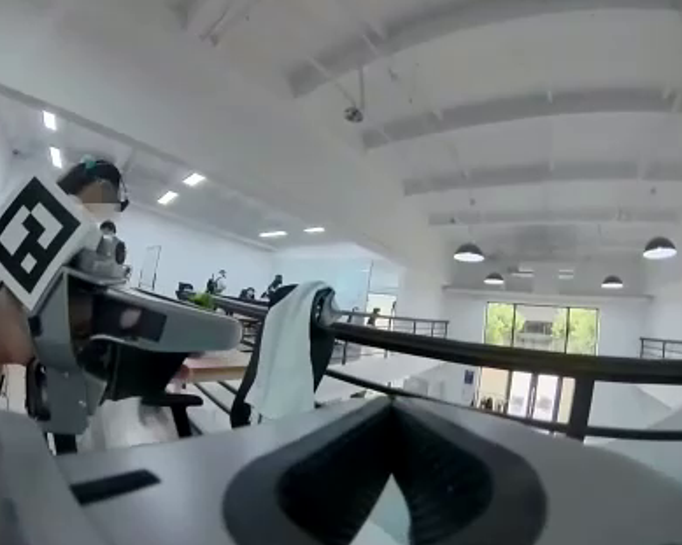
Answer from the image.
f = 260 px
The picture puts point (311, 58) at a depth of 1.96 m.
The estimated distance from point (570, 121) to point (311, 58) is 3.13 m.
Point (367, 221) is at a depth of 4.37 m.
